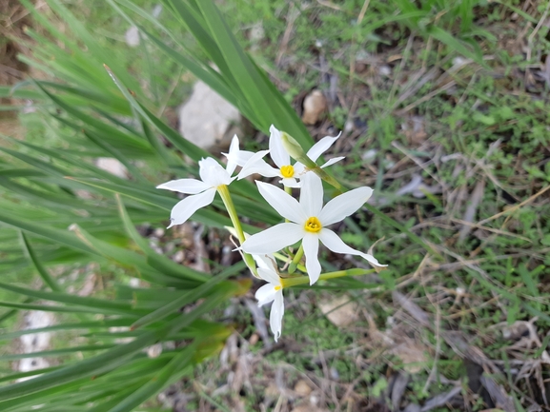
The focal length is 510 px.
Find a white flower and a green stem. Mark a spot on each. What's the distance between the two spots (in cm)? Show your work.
White flower: pixel (309, 223), depth ≈ 14.4 cm
Green stem: pixel (324, 277), depth ≈ 15.9 cm
Offset in the image plane ≈ 1.8 cm
Depth offset = 15.9 - 14.4 = 1.5 cm
Distance = sqrt(offset in the image plane^2 + depth offset^2) = sqrt(1.8^2 + 1.5^2) = 2.3 cm
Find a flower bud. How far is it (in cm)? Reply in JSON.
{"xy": [296, 150], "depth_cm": 12.8}
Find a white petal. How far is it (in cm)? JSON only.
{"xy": [343, 246], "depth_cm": 13.9}
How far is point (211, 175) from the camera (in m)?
0.152
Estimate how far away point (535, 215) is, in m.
0.225
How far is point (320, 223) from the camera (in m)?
0.145
